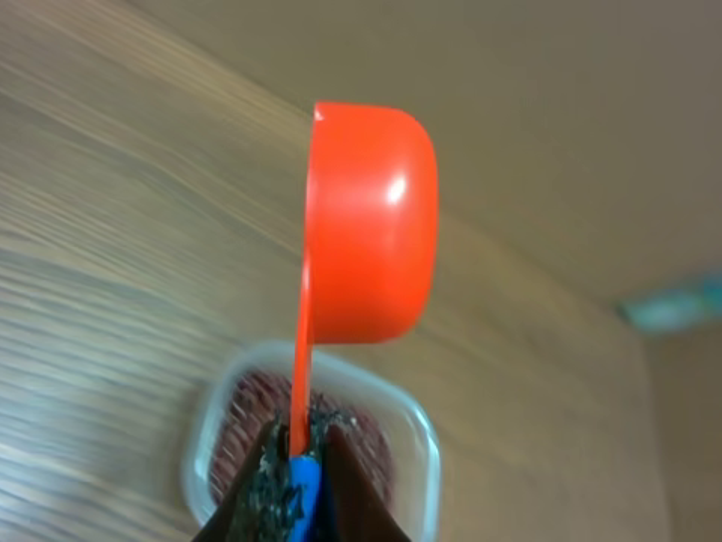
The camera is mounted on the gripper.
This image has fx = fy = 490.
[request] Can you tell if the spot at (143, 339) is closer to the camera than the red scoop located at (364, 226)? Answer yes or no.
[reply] no
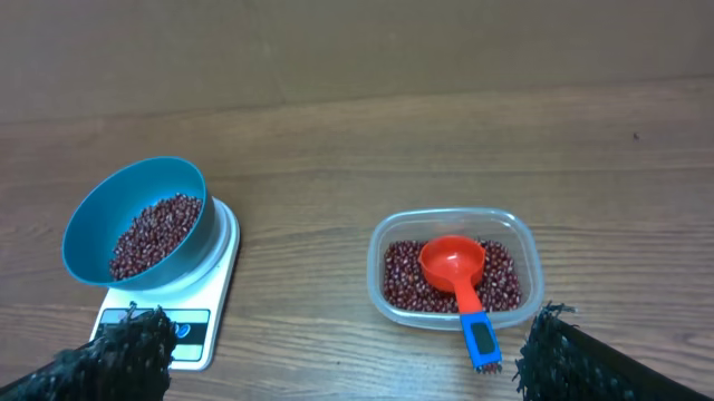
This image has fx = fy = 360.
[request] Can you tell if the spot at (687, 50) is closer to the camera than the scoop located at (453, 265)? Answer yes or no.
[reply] no
